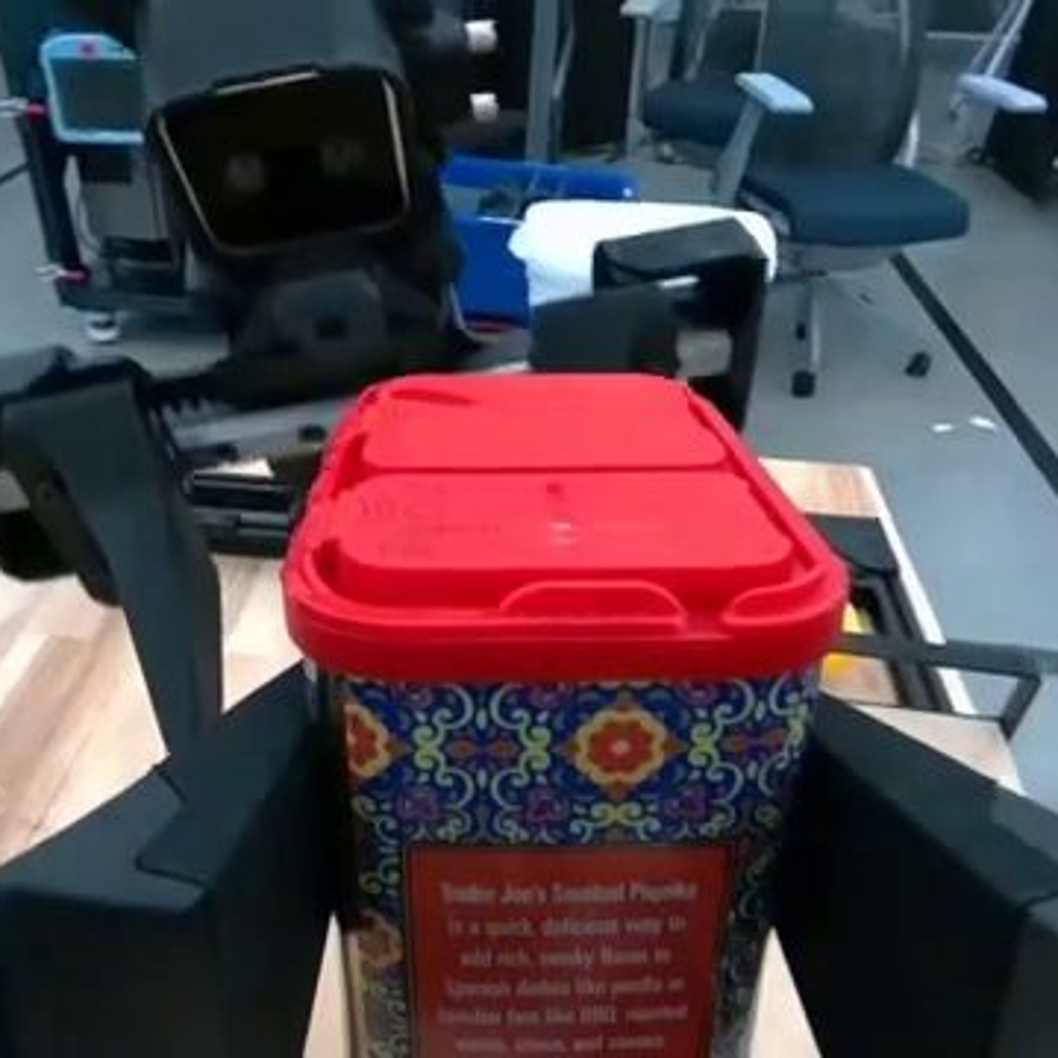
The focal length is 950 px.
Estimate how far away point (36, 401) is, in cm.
18.2
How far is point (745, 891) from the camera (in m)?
0.083
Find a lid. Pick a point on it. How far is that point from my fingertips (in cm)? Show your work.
Where the fingertips would meet: pixel (549, 698), depth ≈ 10.9 cm
Lid: pixel (553, 533), depth ≈ 7.9 cm
Ahead = object depth - fingertip depth = 7.9 - 10.9 = -3.0 cm
Right of the fingertips ≈ -0.3 cm
Down from the fingertips ≈ -1.9 cm
Distance = √(ahead² + right² + down²) = √((-3.0)² + (-0.3)² + (-1.9)²) = 3.6 cm
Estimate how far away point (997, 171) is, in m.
4.164
